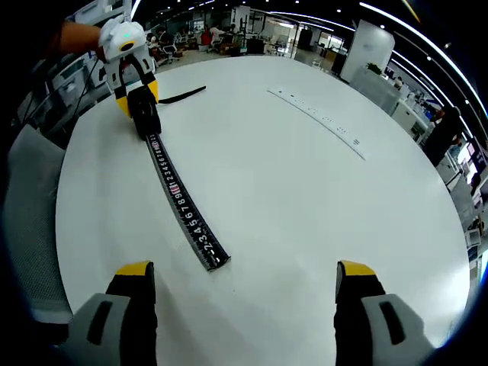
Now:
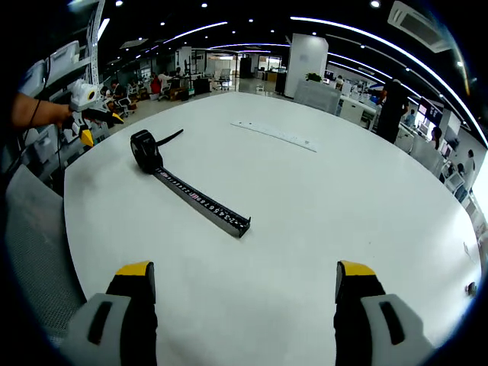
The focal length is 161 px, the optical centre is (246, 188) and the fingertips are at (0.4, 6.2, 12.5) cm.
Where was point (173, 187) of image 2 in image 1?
[157, 167]
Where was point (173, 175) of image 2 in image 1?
[164, 149]
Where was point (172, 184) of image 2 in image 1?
[157, 163]
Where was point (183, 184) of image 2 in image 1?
[169, 166]
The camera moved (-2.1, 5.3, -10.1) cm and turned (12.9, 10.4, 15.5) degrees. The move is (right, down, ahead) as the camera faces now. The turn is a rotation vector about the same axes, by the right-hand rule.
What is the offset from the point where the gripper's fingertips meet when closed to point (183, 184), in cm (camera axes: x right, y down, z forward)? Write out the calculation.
Same point in image 1: (169, 166)
Lens distortion: small
Corrected for the turn = (169, 166) rotated by (-12.9, -10.4, -15.5) degrees = (130, 230)
Disparity in x = 130 − 183 = -53 px
Pixels from centre = 130 − 246 = -116 px
Depth = (focal length × move right − pixels from centre × move ahead) ÷ disparity = (161 × (-2.1) − (-116) × (-10.1)) ÷ (-53) = (-338.1 − 1171.6) ÷ (-53) = -1509.7 ÷ (-53) = 28.5 cm
Right of the camera ≈ -11.7 cm
Down from the camera ≈ -0.7 cm
Offset = (right, down, depth) − fingertips = (-11.7, -0.7, 28.5) − (0.4, 6.2, 12.5) = (-12.1, -6.9, 16.0) cm
Would closing now pinch that exact spot? no
